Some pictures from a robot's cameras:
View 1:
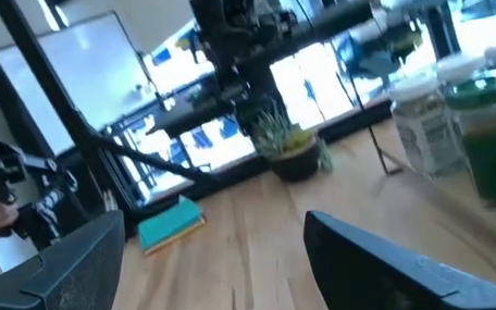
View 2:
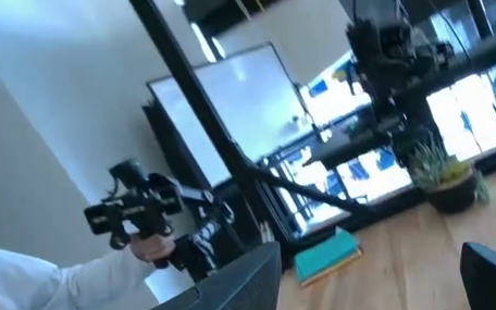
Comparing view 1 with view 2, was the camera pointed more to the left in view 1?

no

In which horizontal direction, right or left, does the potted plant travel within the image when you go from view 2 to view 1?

left

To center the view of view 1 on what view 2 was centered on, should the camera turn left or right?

left

